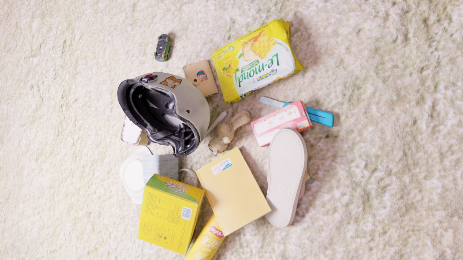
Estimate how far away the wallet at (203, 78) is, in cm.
100.4
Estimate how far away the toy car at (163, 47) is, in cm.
108.4
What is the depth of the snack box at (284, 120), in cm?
88.0
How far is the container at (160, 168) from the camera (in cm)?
102.2
